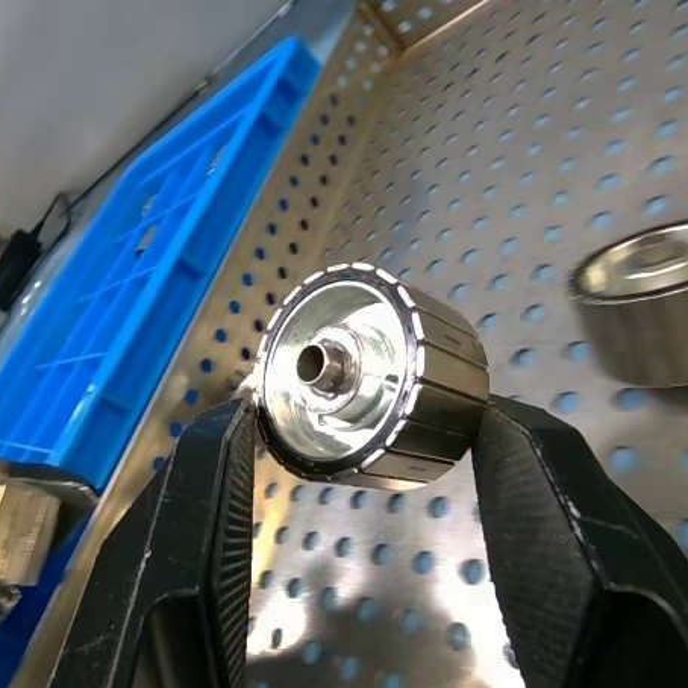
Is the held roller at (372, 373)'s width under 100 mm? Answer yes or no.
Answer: yes
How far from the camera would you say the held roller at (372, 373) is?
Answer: around 10 cm
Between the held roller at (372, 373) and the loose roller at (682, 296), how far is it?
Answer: around 6 cm
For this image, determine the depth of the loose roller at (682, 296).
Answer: around 11 cm
